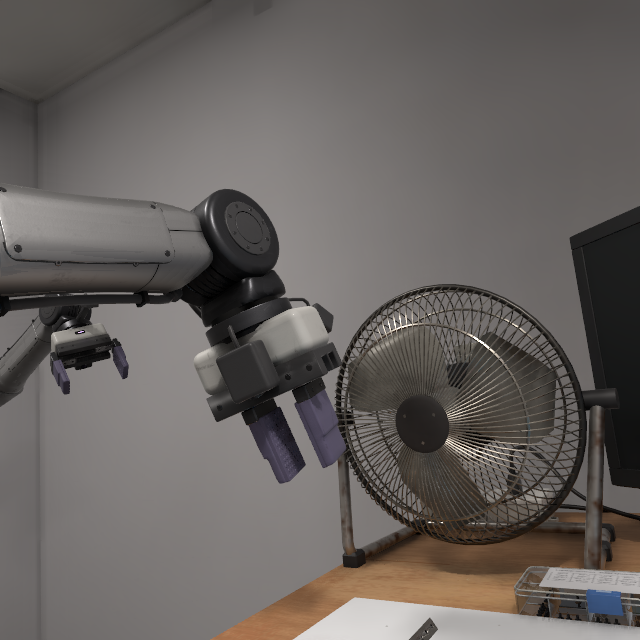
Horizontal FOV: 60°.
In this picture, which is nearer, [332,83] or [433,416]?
[433,416]

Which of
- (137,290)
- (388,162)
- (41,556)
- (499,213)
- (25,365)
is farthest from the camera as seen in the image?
(41,556)

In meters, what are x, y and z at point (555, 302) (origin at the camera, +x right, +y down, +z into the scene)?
(0.565, -0.042, 1.334)

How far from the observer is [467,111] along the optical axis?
4.904 ft

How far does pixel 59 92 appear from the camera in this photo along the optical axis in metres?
2.50

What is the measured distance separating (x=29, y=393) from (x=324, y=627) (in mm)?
2254

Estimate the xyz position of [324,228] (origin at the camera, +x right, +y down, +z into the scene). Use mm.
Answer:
(14, -279, 1696)

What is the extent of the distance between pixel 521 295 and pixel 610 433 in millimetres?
834

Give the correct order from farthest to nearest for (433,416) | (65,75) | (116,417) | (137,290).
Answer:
(65,75) → (116,417) → (433,416) → (137,290)

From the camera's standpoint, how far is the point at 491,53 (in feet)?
4.84

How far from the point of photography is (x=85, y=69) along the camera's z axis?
2370 mm

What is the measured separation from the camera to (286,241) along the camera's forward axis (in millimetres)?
1766

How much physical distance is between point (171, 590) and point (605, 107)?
192.5 cm

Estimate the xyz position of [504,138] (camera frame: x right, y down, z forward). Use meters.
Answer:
(0.477, -0.469, 1.436)

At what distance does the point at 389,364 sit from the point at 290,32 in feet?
5.40

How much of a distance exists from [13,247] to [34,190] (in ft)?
0.14

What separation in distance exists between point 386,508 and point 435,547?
0.14 m

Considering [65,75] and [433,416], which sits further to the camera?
[65,75]

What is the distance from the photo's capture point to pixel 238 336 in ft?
1.33

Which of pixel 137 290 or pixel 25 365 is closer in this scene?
pixel 137 290

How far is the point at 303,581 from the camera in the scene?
1617mm

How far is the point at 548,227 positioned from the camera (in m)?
1.36

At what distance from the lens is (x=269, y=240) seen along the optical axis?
42.9cm
